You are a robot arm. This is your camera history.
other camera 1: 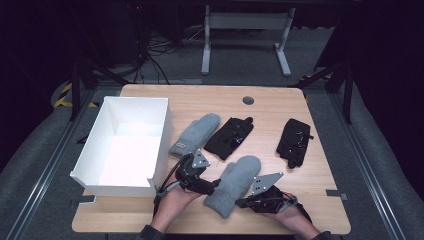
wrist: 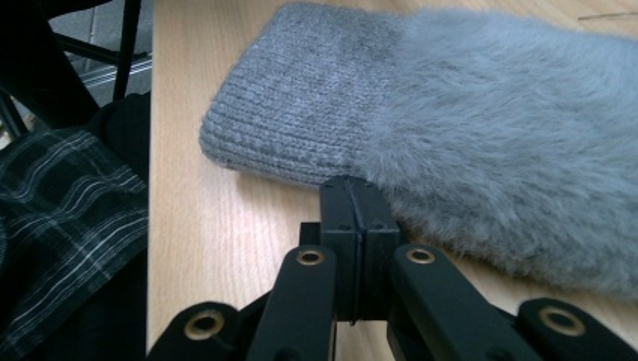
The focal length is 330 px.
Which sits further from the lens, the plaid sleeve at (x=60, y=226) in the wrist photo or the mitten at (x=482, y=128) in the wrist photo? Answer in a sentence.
Comparing the plaid sleeve at (x=60, y=226) in the wrist photo and the mitten at (x=482, y=128) in the wrist photo, the more distant object is the plaid sleeve.

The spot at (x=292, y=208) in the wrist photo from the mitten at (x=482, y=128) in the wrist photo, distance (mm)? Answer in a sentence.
A string stretched from the spot at (x=292, y=208) in the wrist photo to the mitten at (x=482, y=128) in the wrist photo would measure 69 mm.

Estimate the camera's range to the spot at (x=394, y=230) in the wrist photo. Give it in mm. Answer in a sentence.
The camera is separated from the spot at (x=394, y=230) in the wrist photo by 72 mm.

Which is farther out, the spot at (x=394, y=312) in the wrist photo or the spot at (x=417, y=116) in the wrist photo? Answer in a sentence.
For the spot at (x=394, y=312) in the wrist photo versus the spot at (x=417, y=116) in the wrist photo, the deeper object is the spot at (x=417, y=116) in the wrist photo.

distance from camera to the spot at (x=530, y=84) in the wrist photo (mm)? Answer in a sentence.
The estimated depth of the spot at (x=530, y=84) in the wrist photo from the camera is 88 mm.

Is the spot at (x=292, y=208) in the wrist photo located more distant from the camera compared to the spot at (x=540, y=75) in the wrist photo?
Yes

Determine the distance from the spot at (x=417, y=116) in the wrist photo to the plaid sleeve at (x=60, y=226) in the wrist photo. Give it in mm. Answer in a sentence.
distance from the spot at (x=417, y=116) in the wrist photo to the plaid sleeve at (x=60, y=226) in the wrist photo is roughly 224 mm

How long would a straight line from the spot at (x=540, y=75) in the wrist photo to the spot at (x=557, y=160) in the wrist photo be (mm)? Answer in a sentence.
The real-world distance between the spot at (x=540, y=75) in the wrist photo and the spot at (x=557, y=160) in the wrist photo is approximately 26 mm.

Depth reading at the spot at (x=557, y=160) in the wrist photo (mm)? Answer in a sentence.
The spot at (x=557, y=160) in the wrist photo lies at roughly 79 mm from the camera.

